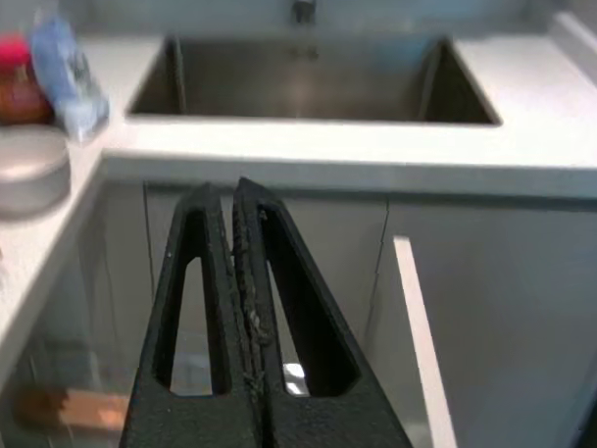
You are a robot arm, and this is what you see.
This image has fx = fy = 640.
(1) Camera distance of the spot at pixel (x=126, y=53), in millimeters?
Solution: 1087 millimeters from the camera.
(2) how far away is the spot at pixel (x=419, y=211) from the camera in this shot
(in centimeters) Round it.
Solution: Roughly 83 centimeters from the viewpoint.
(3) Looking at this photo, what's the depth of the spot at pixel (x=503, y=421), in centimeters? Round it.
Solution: Depth: 105 centimeters.
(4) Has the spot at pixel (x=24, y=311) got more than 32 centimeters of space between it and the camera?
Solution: yes
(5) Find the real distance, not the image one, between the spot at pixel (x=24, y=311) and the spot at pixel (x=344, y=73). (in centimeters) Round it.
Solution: It comes to 84 centimeters.
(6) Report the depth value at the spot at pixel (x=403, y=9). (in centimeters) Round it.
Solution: It's about 132 centimeters away.
